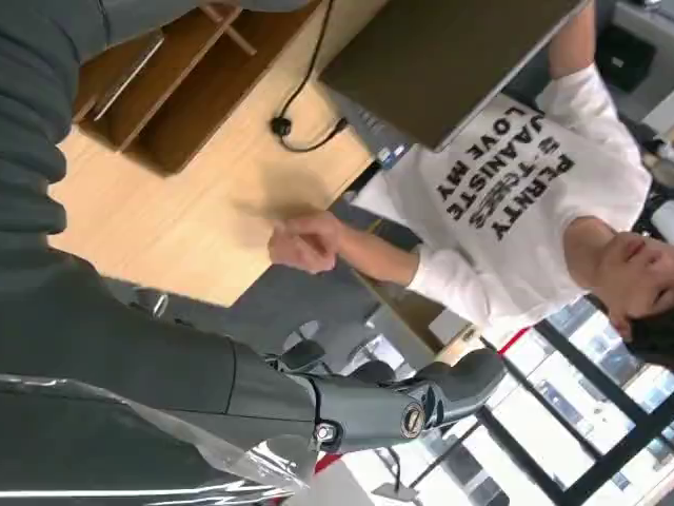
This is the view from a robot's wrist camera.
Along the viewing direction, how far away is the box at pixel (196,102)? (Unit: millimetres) 305 mm
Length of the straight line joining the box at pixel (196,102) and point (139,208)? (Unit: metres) 0.217 m
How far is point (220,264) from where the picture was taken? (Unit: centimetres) 63.0 cm
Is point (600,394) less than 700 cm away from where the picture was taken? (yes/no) yes
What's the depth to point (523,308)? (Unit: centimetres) 84.9 cm
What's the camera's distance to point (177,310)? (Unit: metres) 1.909 m
